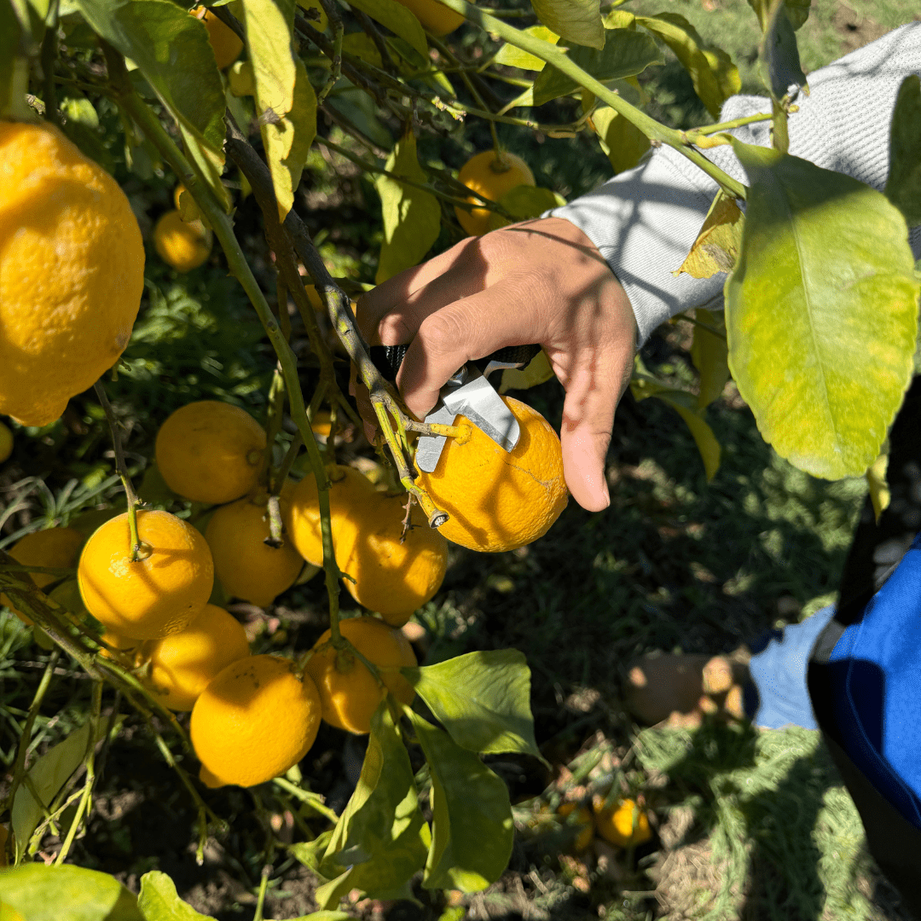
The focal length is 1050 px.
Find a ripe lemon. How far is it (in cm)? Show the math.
Position in the image: (499, 483)
Endpoints: (438, 530), (558, 439)
Apparent size = √((558 - 438)² + (530 - 439)²) = 151 px
Real size ≈ 6.0 cm
Depth = focal length · real size / apparent size = 1050 · 6.0 / 151 = 41.7 cm
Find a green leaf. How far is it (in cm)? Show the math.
Position in the image: (378, 822)
Endpoints: (367, 893), (385, 701)
Apparent size = √((385 - 367)² + (893 - 701)²) = 193 px
Real size ≈ 8.3 cm
Depth = focal length · real size / apparent size = 1050 · 8.3 / 193 = 45.2 cm
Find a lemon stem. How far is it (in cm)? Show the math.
Position in the image: (123, 474)
Endpoints: (101, 380), (142, 559)
Apparent size = √((142 - 101)² + (559 - 380)²) = 184 px
Real size ≈ 7.3 cm
Depth = focal length · real size / apparent size = 1050 · 7.3 / 184 = 41.7 cm
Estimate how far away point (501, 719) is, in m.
0.465
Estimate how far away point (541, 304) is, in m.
0.461
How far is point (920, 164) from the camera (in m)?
0.334
